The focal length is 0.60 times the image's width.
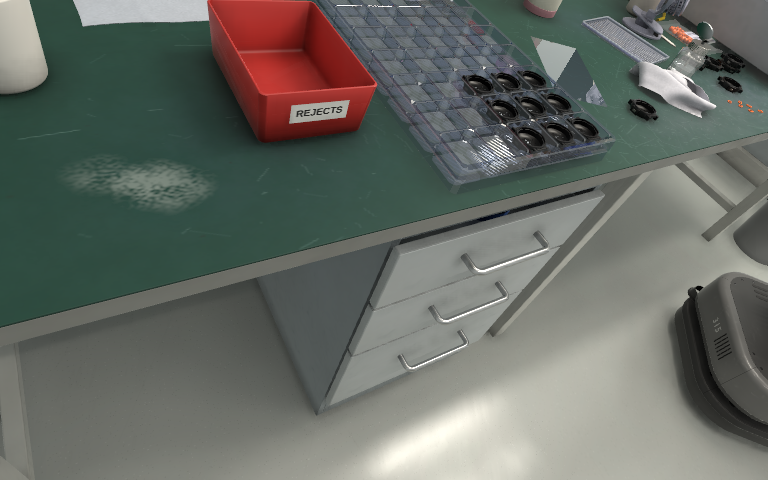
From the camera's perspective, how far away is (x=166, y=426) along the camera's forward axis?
1.007m

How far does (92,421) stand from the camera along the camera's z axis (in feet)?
3.205

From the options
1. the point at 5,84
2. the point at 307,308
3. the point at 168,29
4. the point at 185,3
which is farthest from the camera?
the point at 307,308

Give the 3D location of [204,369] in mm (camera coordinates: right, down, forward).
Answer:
(-419, 302, 1103)

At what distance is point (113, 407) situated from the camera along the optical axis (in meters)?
1.003

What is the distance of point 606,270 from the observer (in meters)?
1.688

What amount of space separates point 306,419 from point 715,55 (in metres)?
1.305

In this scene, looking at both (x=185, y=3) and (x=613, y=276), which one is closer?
(x=185, y=3)

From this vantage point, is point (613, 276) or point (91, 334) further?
point (613, 276)

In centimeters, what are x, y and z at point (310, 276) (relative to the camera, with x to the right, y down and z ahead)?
(-14.2, 7.1, 91.6)

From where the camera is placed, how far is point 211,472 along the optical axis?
0.975 metres

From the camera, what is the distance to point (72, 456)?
93.0cm

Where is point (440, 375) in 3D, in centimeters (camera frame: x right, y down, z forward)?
(15.0, 35.9, 125.3)

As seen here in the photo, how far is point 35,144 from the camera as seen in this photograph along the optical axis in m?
0.449

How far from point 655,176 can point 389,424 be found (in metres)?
1.788

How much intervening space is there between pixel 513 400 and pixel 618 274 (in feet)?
2.366

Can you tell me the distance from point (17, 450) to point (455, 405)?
900mm

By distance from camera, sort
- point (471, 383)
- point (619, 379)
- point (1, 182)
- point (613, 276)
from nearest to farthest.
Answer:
point (1, 182), point (471, 383), point (619, 379), point (613, 276)

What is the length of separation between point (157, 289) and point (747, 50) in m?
1.373

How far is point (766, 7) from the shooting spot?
1077 millimetres

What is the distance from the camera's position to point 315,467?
3.387 ft

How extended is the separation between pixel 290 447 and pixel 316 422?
79mm

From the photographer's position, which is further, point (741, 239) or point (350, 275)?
point (741, 239)
